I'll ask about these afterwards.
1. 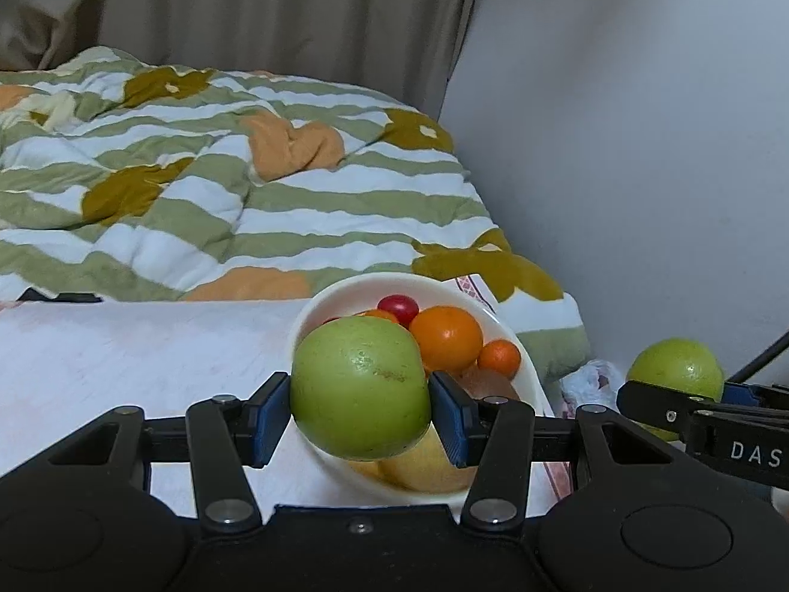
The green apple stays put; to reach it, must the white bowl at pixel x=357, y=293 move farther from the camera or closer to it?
closer

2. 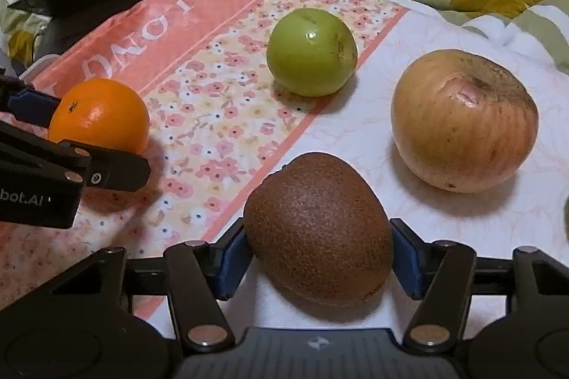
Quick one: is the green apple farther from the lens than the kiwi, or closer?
farther

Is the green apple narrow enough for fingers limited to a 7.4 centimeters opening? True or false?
true

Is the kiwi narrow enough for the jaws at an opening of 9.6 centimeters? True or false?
true

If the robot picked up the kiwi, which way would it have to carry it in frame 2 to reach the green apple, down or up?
up

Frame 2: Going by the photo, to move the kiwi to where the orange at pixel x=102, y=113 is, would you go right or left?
left

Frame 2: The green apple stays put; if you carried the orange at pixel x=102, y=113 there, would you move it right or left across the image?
right

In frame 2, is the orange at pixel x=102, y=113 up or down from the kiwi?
up

